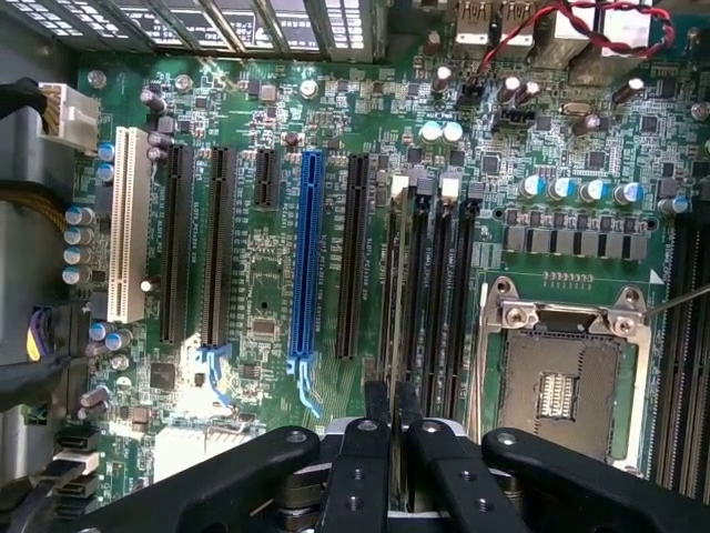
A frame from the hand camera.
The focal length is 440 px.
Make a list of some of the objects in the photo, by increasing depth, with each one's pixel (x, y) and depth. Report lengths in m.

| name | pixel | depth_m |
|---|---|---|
| white power connector | [78, 114] | 0.183 |
| green motherboard | [568, 182] | 0.183 |

